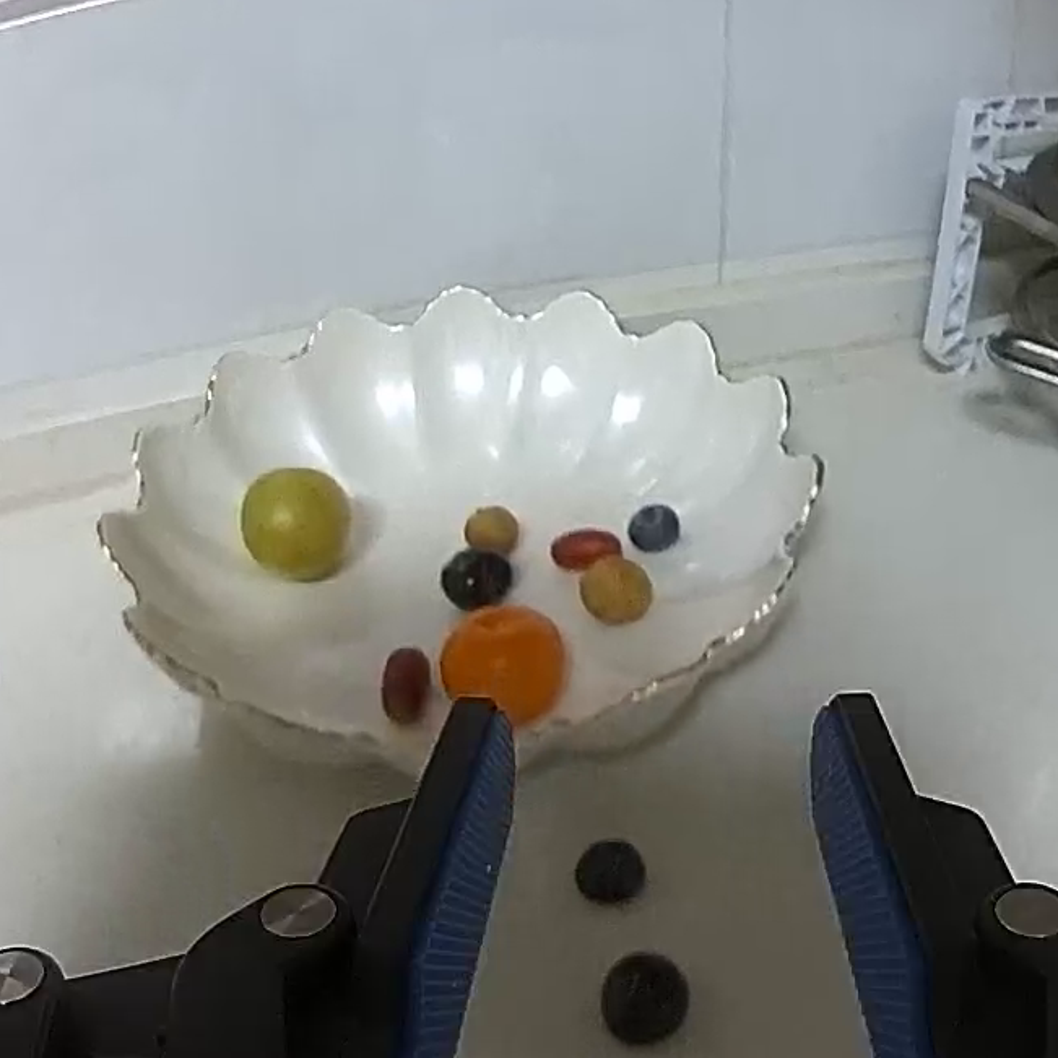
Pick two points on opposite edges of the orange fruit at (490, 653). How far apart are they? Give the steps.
True span ~ 4.4 cm
Edge pixels: (449, 635), (564, 685)
Span in the image = sqrt((564 - 449)**2 + (685 - 635)**2) = 125 px
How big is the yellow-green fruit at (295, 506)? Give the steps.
True span ~ 4.6 cm
Edge pixels: (295, 468), (295, 579)
Span in the image = 579 - 468 = 111 px
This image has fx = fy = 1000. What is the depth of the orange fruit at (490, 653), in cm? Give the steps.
Distance from the camera = focal length * true span / span in the image = 1000 * 4.4 / 125 = 35.2 cm
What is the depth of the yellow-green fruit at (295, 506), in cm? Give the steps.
Distance from the camera = focal length * true span / span in the image = 1000 * 4.6 / 111 = 41.4 cm
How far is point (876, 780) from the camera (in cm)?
10.0
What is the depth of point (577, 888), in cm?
30.8
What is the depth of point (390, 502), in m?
0.461
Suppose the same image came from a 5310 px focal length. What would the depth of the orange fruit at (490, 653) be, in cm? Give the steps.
Distance from the camera = focal length * true span / span in the image = 5310 * 4.4 / 125 = 186.9 cm
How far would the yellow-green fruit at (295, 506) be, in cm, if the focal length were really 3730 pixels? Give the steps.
Distance from the camera = focal length * true span / span in the image = 3730 * 4.6 / 111 = 154.6 cm
